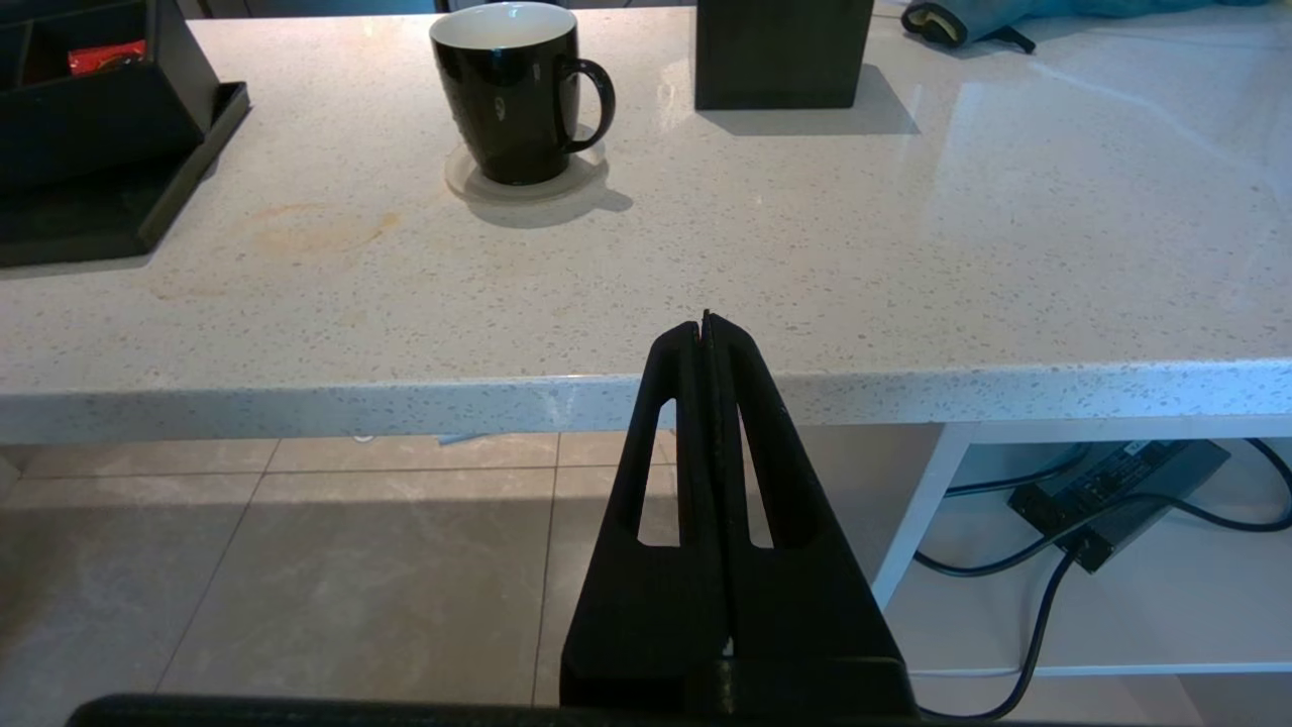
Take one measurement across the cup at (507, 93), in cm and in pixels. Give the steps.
Physical span: about 9.2 cm
Opposite edges: (452, 112), (596, 64)
Span in the image = sqrt((596 - 452)^2 + (112 - 64)^2) = 152 px
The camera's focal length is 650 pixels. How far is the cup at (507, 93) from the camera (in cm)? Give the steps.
Depth = focal length * physical span / span in the image = 650 * 9.2 / 152 = 39.3 cm
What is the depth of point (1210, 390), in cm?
30.3
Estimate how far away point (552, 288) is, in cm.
33.9
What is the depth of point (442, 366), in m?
0.304
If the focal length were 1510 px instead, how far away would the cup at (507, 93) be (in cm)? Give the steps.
Depth = focal length * physical span / span in the image = 1510 * 9.2 / 152 = 91.4 cm
